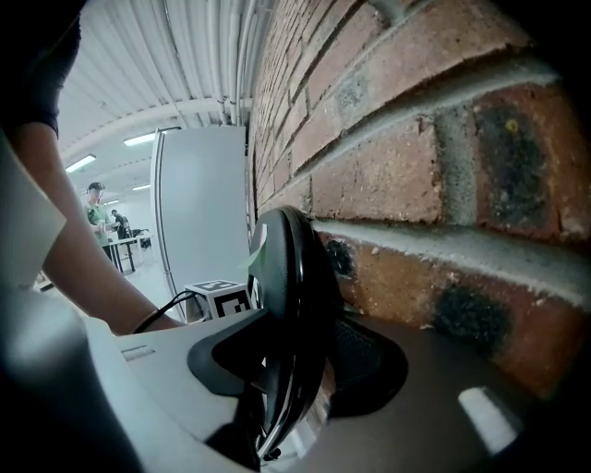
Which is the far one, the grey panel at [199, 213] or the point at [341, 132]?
The grey panel at [199, 213], I'd say.
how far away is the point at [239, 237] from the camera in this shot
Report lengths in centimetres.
The camera is 75.7 cm from the point at [239, 237].
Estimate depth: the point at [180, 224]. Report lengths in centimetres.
62.5 cm or so.
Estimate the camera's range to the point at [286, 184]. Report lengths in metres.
0.216 m.
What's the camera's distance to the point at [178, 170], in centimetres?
It's 57.4 cm away.
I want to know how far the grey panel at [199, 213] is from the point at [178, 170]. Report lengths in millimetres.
It comes to 276 mm.
